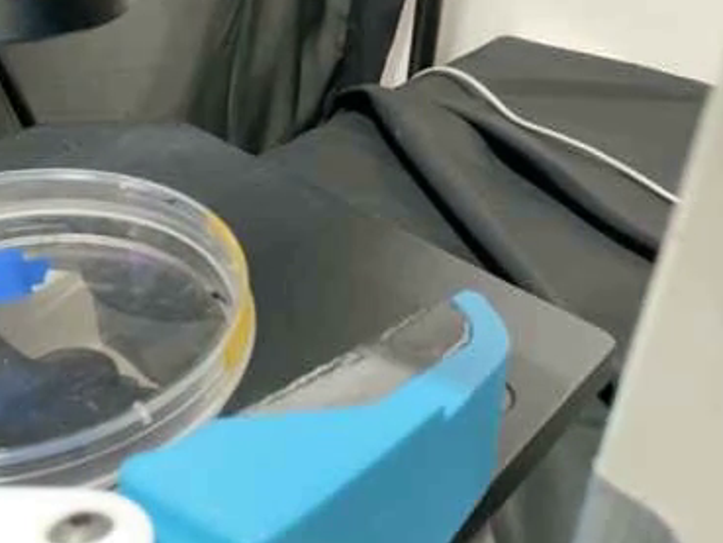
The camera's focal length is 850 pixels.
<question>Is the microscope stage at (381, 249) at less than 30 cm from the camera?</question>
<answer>yes</answer>
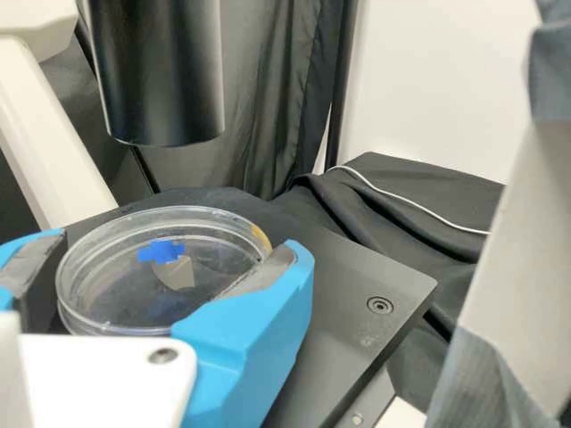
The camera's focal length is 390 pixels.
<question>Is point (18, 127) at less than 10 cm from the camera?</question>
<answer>no</answer>
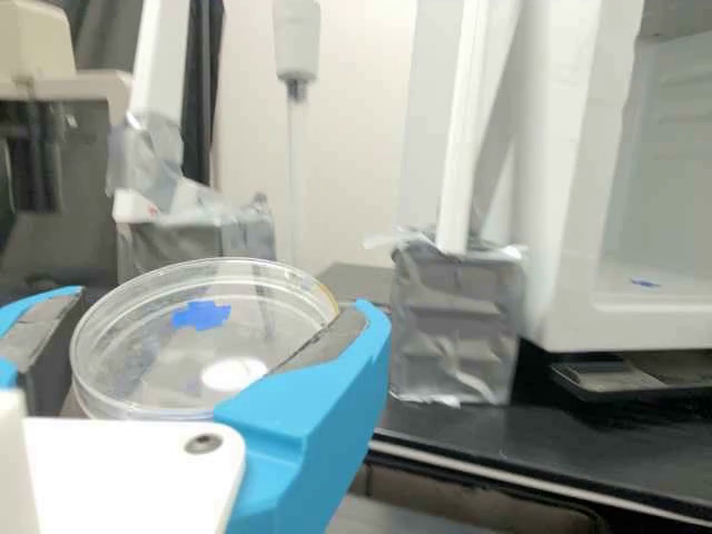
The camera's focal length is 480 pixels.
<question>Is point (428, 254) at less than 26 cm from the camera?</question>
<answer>no</answer>
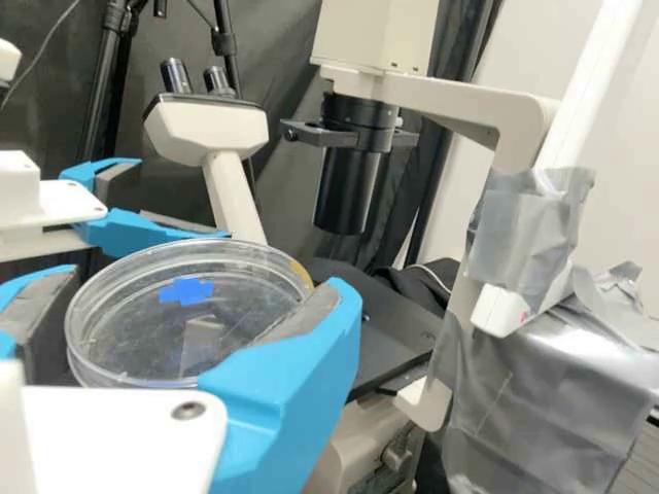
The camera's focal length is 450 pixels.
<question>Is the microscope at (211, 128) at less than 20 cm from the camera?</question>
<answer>no</answer>
